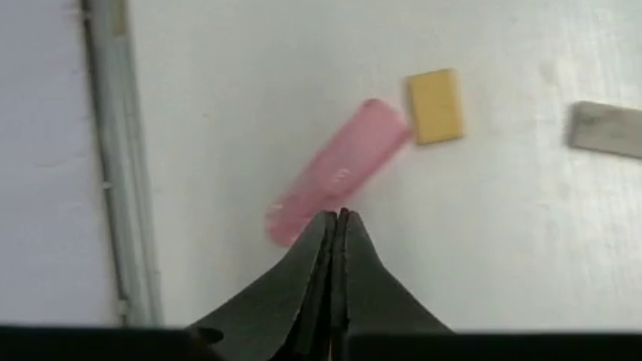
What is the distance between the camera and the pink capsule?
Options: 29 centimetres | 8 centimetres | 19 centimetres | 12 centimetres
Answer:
29 centimetres
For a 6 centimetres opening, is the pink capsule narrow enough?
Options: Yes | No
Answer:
Yes
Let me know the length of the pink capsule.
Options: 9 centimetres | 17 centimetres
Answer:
9 centimetres
